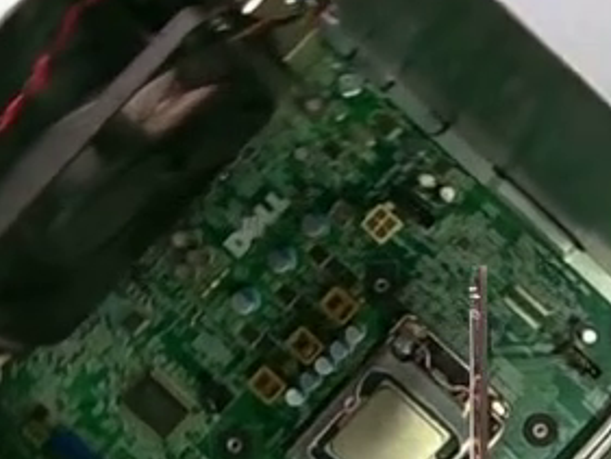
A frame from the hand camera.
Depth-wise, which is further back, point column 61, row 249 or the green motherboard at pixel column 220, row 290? the green motherboard at pixel column 220, row 290
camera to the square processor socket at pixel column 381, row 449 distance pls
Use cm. 29 cm
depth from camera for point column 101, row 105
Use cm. 16 cm
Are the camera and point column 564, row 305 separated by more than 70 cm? nope
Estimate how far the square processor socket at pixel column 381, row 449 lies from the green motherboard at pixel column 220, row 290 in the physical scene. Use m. 0.08 m
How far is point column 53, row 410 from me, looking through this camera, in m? 0.31 m
